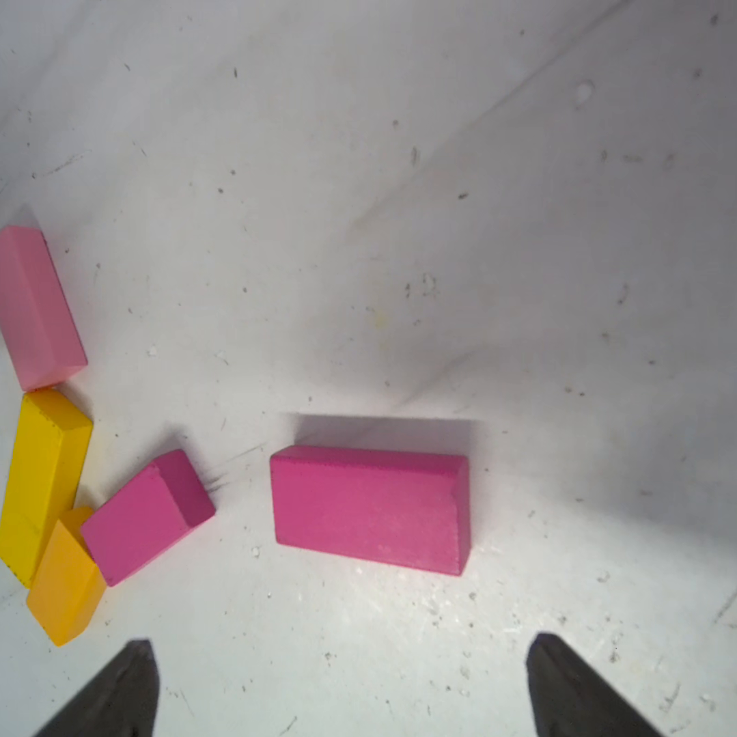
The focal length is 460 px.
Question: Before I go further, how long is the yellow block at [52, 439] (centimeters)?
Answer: about 9.4 centimeters

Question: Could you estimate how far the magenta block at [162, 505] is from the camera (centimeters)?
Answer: about 17.4 centimeters

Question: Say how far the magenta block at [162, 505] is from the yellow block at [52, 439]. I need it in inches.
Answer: about 2.6 inches

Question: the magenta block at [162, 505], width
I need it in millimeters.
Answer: about 28 millimeters

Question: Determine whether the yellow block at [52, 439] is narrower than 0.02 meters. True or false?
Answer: false

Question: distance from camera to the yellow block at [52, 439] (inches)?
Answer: about 7.8 inches

